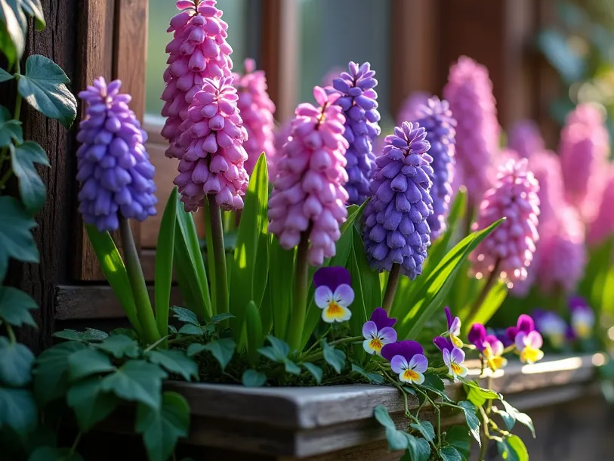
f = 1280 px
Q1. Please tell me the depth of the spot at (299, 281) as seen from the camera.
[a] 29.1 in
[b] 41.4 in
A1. [b] 41.4 in

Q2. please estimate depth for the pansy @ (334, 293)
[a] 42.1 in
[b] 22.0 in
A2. [a] 42.1 in

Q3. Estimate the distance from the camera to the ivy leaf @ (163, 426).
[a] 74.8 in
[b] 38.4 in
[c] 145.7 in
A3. [b] 38.4 in

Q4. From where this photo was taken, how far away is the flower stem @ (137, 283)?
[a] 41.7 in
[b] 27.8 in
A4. [a] 41.7 in

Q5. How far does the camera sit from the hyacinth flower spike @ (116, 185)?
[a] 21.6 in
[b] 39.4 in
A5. [b] 39.4 in

